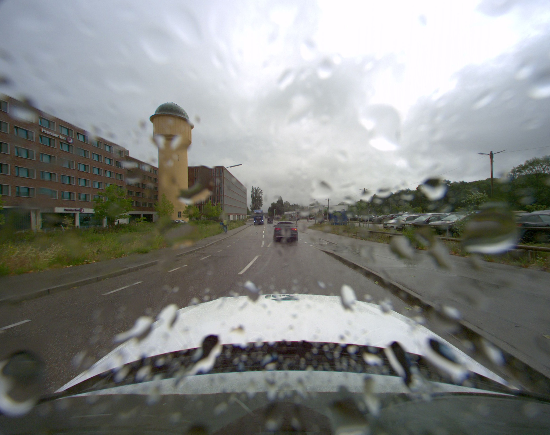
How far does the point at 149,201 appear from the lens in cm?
7095

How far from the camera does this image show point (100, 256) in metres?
7.88

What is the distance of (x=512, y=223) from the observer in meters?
9.39

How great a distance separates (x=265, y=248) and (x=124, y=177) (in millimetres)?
59607

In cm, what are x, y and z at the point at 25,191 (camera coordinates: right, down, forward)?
(-4011, -381, 3259)

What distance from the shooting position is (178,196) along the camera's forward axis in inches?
2494

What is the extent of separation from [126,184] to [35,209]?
36035mm

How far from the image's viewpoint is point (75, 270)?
717 cm

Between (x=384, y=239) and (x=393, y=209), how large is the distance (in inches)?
1301

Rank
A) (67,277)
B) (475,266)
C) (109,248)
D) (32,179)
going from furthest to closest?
(32,179), (109,248), (67,277), (475,266)

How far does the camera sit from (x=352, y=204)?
73.5 ft

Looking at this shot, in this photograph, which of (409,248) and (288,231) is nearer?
(409,248)

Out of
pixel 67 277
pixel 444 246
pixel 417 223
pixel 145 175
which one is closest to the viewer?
pixel 67 277

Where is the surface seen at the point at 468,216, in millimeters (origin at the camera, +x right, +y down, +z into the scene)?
(8925, 35, 9695)

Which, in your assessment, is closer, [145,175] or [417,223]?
[417,223]

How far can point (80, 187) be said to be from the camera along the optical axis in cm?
4166

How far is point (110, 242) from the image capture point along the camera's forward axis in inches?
388

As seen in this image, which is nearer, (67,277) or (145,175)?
(67,277)

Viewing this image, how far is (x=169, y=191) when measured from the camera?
62.1m

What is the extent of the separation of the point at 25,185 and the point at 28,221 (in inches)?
431

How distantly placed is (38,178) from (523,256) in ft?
181

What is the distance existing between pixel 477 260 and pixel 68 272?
1341 centimetres

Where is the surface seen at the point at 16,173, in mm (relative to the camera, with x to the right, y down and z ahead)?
(-39866, -6392, 31255)
